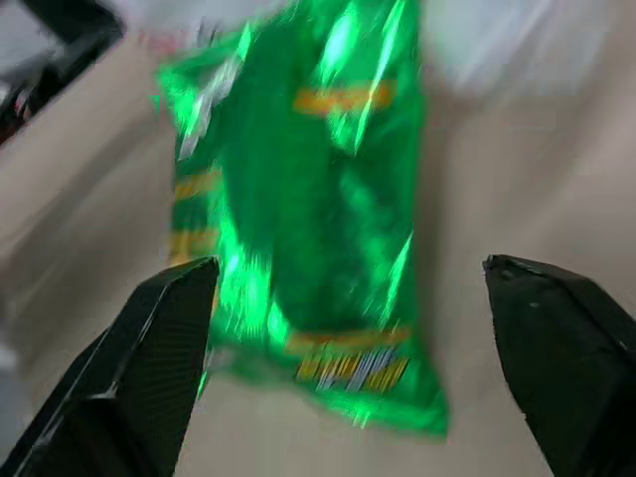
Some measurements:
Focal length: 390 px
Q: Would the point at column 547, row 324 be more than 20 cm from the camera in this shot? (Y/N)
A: N
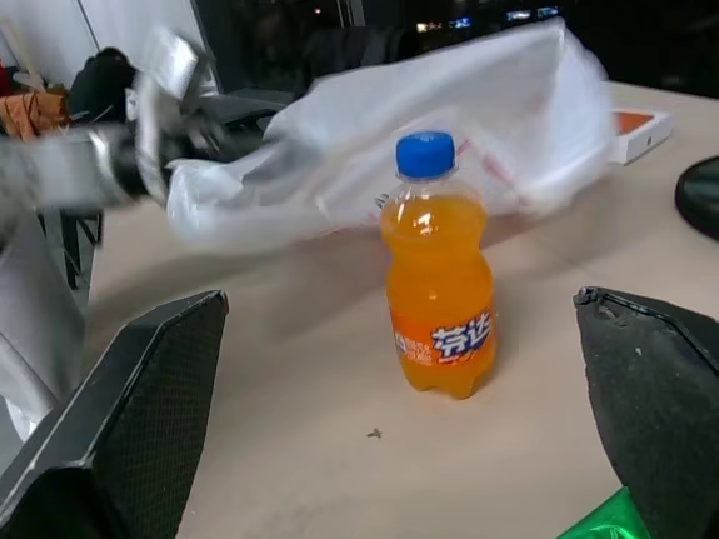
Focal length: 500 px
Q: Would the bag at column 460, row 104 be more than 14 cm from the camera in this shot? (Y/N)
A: Y
